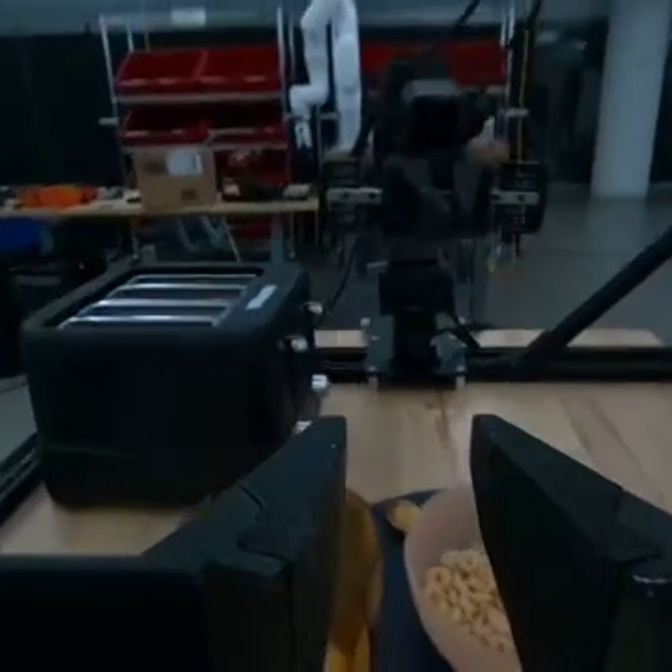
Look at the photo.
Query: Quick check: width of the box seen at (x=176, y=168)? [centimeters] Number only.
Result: 24.8
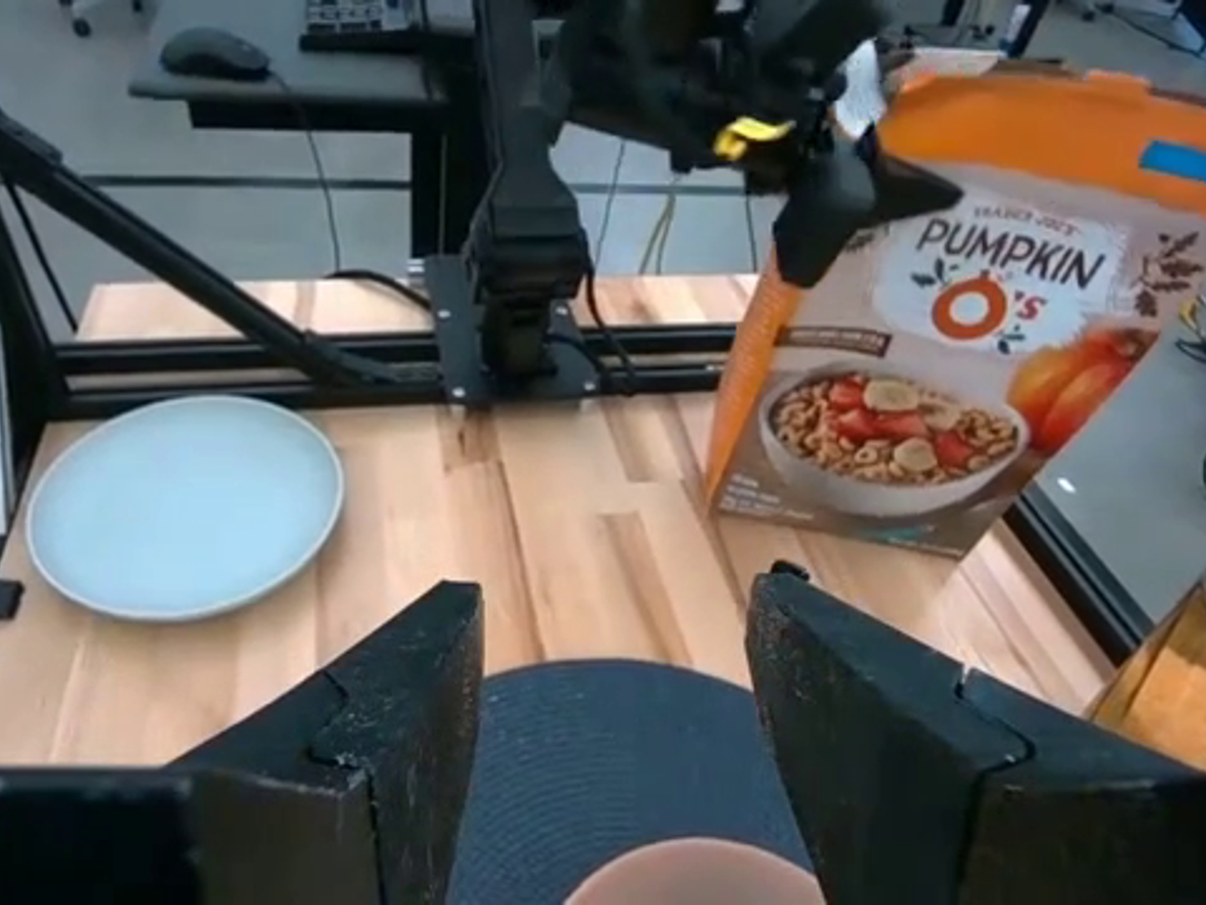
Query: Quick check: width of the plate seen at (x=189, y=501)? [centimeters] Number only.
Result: 19.7
